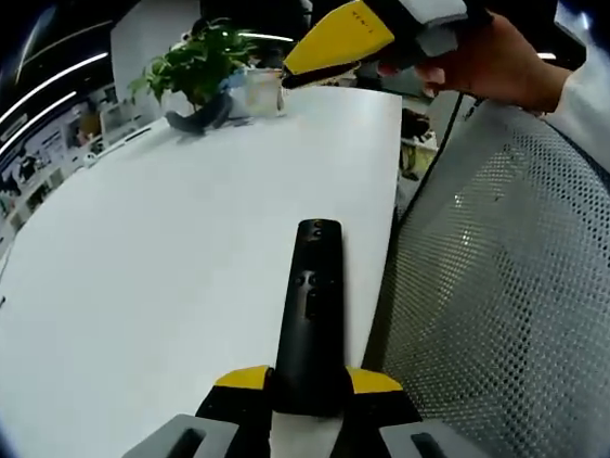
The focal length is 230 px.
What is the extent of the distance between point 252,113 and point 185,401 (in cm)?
61.7

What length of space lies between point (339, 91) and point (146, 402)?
1283 mm

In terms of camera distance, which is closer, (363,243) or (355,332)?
(355,332)

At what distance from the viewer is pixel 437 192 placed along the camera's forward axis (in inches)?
7.06

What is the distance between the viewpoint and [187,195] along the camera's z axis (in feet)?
0.875

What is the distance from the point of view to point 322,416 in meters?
0.093

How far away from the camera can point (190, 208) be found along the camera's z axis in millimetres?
244

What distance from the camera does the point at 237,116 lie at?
1.833ft

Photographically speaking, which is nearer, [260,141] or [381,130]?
[260,141]

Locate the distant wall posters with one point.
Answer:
[55,142]

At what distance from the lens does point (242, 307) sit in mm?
149

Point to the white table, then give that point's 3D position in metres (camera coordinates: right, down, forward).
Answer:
(147,300), at (-0.131, 0.055, 0.151)

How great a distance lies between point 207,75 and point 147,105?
248.2 centimetres

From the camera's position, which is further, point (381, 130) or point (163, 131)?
point (163, 131)

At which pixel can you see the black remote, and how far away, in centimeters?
(312, 316), 12.4 centimeters

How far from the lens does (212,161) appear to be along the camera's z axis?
13.70 inches

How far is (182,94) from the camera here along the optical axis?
48.3 centimetres

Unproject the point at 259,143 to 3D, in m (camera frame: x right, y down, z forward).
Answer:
(-0.083, -0.157, 0.394)

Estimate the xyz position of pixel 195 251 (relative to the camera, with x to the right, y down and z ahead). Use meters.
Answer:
(-0.100, 0.018, 0.191)

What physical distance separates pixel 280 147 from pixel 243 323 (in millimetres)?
311
